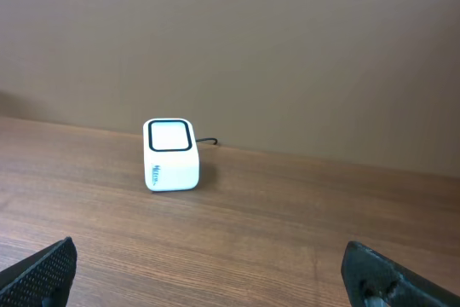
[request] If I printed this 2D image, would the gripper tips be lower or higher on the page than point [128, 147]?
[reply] lower
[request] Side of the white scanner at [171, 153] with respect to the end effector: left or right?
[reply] left
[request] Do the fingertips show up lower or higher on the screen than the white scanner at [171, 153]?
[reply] lower
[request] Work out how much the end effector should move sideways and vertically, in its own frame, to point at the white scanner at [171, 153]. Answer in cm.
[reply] 6 left, 12 down
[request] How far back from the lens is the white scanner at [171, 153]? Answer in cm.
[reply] 45
